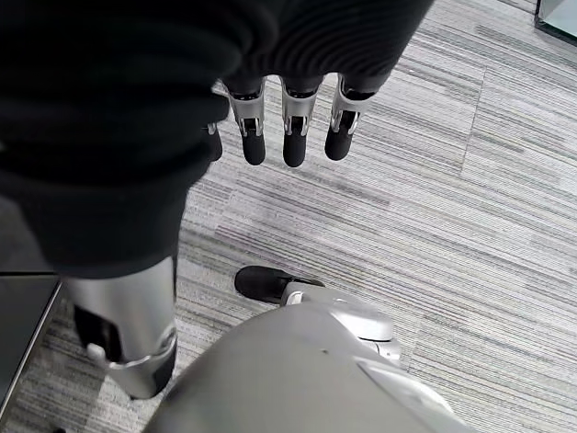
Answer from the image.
How much greater is the camera distance to the spot at pixel (x=495, y=143) than to the spot at pixel (x=102, y=313) (mm)? Roughly is fine. Leave out the unit.
626
How much greater is the camera distance to the spot at pixel (x=571, y=212) than to the spot at pixel (x=39, y=324) (mm)? Roughly is fine. Leave out the unit.
372
How far into the scene is the spot at pixel (x=509, y=293), counting from the camera (mm)? Roughly is fine. Leave out the unit.
617
Depth estimate for the spot at pixel (x=534, y=317), please. [mm] Roughly is fine. Leave out the unit.
612
